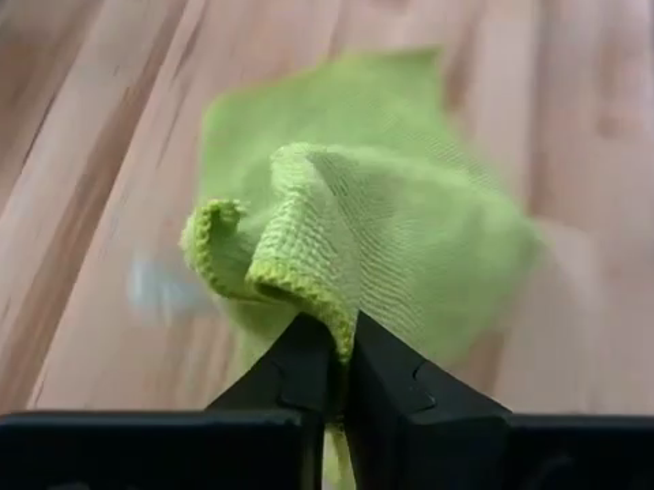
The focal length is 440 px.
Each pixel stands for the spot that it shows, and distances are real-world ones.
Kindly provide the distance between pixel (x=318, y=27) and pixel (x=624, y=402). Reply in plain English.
Pixel (x=318, y=27) and pixel (x=624, y=402) are 27.2 centimetres apart.
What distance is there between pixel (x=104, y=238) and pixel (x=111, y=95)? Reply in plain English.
In the real scene, pixel (x=104, y=238) and pixel (x=111, y=95) are separated by 8.0 centimetres, point to point.
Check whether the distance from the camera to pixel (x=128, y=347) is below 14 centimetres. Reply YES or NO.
NO
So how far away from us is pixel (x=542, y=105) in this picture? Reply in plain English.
The depth of pixel (x=542, y=105) is 29.0 centimetres.
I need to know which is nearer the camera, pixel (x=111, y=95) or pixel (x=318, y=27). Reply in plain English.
Depth-wise, of pixel (x=111, y=95) and pixel (x=318, y=27), the nearer is pixel (x=111, y=95).
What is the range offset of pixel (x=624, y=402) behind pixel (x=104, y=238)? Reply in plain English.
Depth-wise, pixel (x=624, y=402) exceeds pixel (x=104, y=238) by 3.5 centimetres.
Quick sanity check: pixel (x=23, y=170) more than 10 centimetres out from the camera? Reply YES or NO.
YES
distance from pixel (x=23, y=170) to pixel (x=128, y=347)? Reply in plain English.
The real-world distance between pixel (x=23, y=170) and pixel (x=128, y=347) is approximately 10.3 centimetres.
